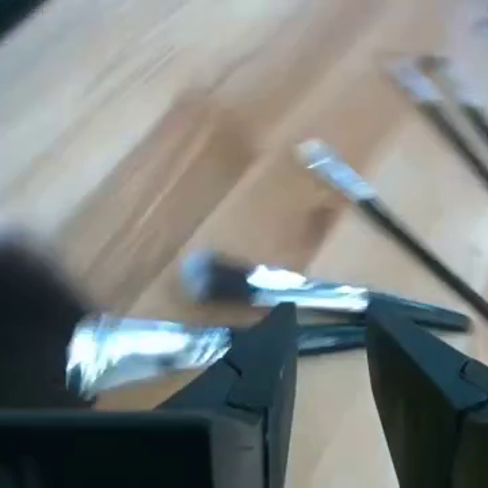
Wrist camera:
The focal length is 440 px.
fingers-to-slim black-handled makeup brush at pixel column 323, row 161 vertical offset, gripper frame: up 2.4 cm
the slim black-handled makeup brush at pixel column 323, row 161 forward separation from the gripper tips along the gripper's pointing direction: 10.4 cm
